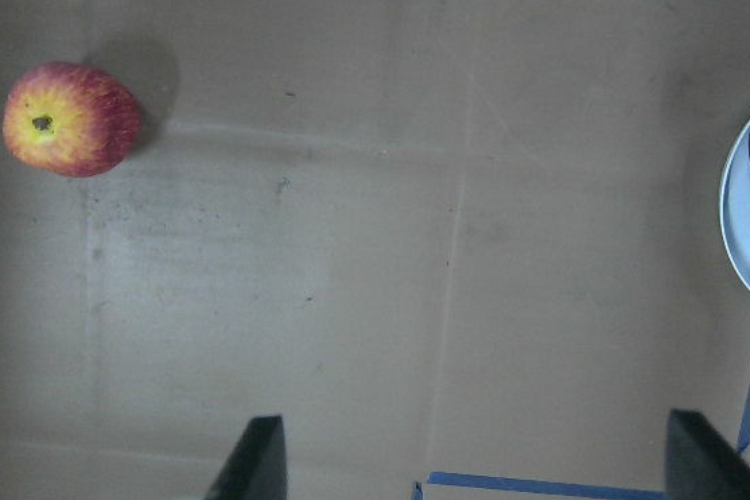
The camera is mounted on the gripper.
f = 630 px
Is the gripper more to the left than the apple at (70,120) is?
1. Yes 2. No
2
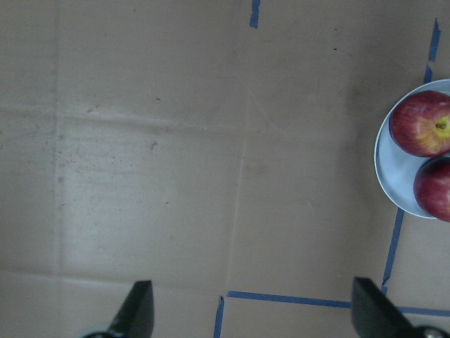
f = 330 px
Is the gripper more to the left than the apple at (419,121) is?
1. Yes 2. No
1
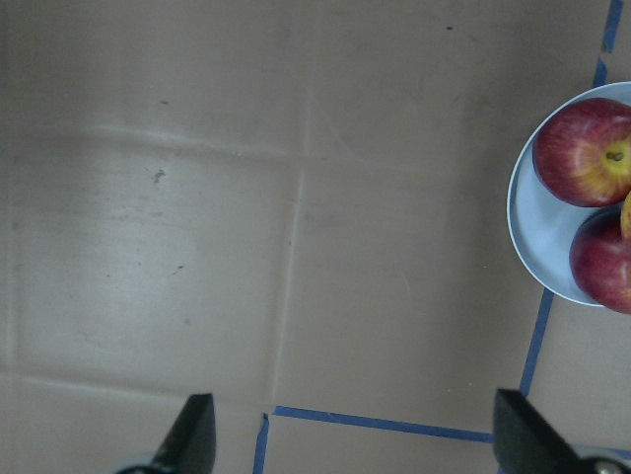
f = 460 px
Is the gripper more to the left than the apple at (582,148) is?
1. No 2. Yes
2
